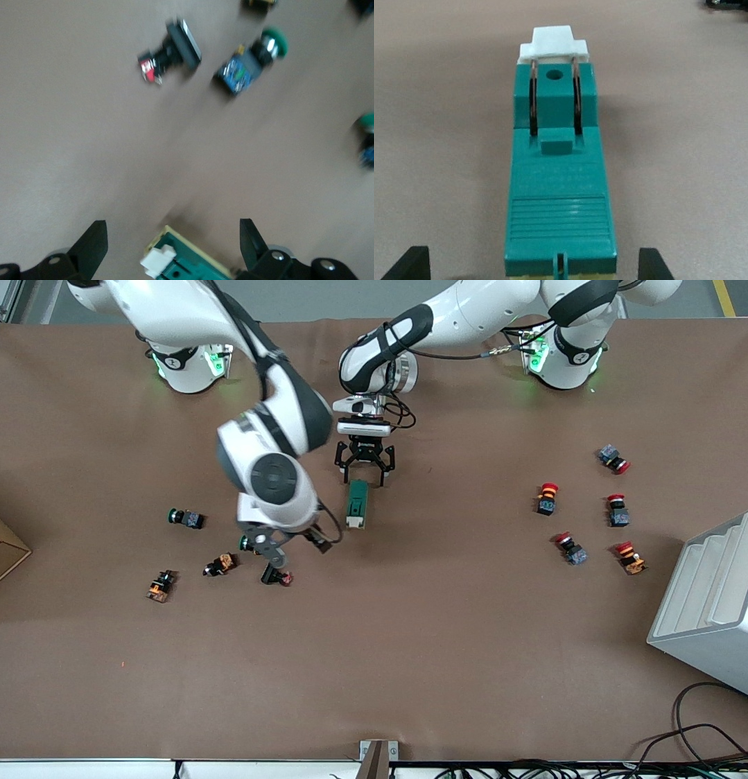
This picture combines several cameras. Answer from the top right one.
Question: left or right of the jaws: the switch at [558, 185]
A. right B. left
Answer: A

